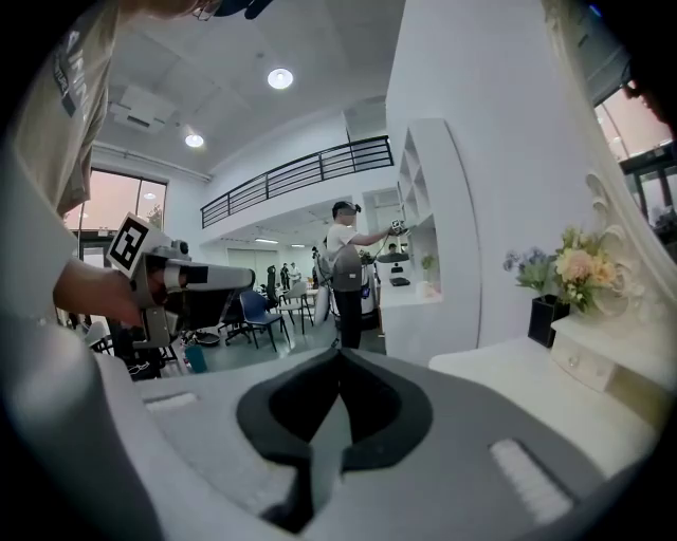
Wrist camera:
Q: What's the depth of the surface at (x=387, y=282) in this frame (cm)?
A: about 174.4 centimetres
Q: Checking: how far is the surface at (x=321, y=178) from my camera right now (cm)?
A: about 332.7 centimetres
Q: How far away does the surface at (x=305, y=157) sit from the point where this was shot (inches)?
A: about 131.8 inches
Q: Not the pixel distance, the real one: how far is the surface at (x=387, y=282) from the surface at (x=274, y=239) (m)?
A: about 4.491 metres
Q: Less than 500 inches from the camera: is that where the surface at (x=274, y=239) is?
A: yes
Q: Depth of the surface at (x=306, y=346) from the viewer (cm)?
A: about 206.7 centimetres
